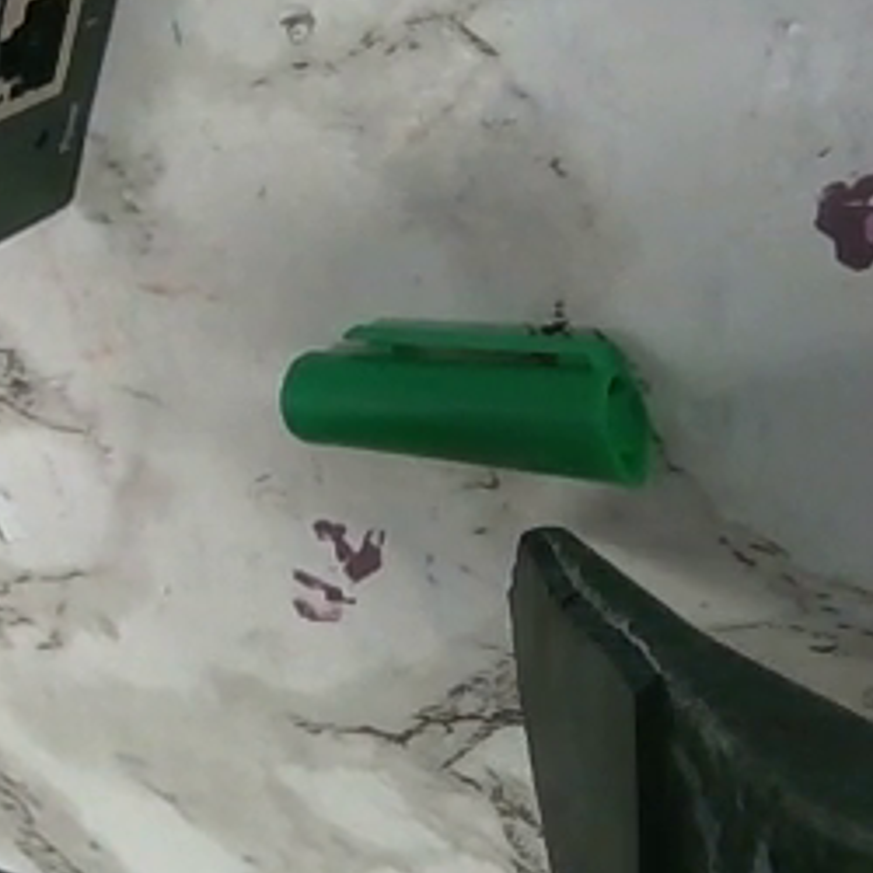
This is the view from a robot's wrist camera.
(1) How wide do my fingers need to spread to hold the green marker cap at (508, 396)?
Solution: 15 millimeters
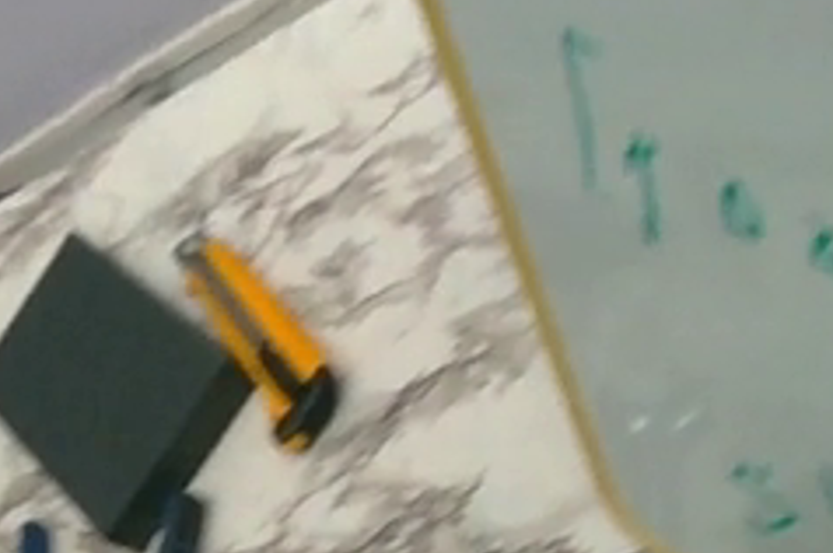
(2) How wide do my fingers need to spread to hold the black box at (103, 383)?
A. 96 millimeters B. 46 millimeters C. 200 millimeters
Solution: A
